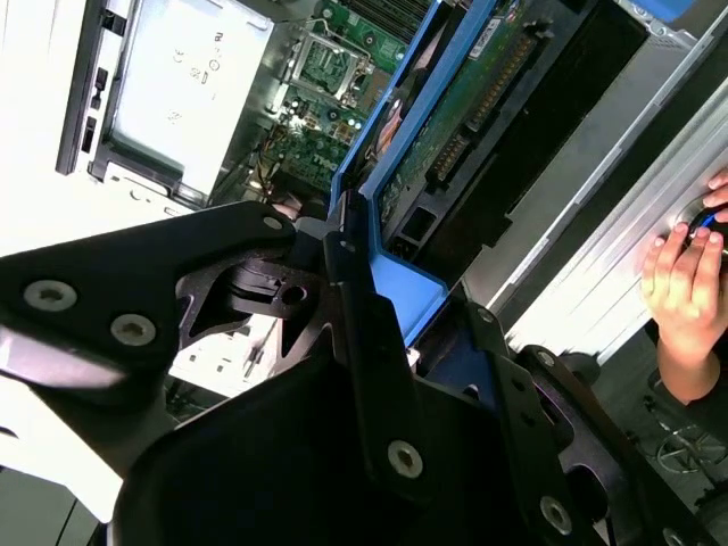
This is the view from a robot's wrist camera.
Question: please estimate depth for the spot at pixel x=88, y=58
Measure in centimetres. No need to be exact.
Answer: 28 cm

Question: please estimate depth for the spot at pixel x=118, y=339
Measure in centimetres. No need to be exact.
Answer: 7 cm

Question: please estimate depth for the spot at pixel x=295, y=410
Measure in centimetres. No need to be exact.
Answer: 7 cm

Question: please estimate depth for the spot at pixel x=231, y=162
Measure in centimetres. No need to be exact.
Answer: 36 cm

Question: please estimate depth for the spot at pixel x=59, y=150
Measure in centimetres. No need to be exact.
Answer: 30 cm

